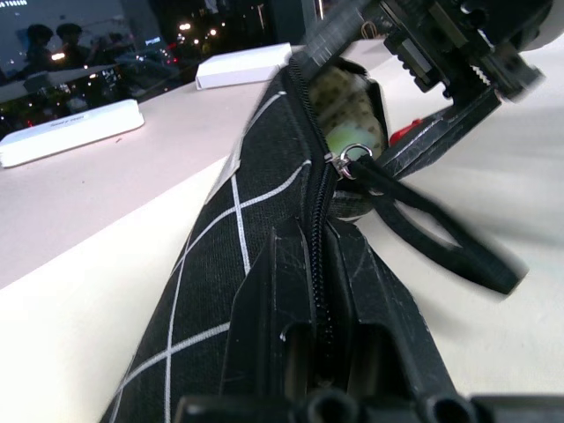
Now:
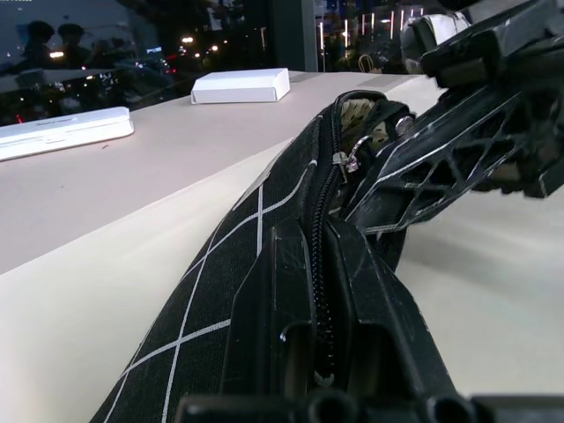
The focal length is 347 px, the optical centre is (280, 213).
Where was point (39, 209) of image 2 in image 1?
[64, 205]
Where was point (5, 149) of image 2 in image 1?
[24, 152]
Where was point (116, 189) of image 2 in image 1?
[135, 178]
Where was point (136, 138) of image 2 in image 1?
[147, 129]
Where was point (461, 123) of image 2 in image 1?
moved
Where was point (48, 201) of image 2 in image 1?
[72, 197]
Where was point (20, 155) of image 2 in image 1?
[39, 157]
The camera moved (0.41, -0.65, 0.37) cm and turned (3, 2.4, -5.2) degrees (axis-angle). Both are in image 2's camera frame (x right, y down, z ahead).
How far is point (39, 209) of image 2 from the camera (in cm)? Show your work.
Same point in image 1: (64, 205)
Lens distortion: small
Without the rotation = (64, 205) rotated by (-3, -2.4, 5.2) degrees = (44, 202)
Shift in y = 202 - 209 = -7 px, too small to triangulate
Estimated depth ≈ 32.2 cm
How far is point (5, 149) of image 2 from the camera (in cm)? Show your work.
Same point in image 1: (24, 152)
Lens distortion: too large to triangulate
Estimated depth ≈ 47.2 cm
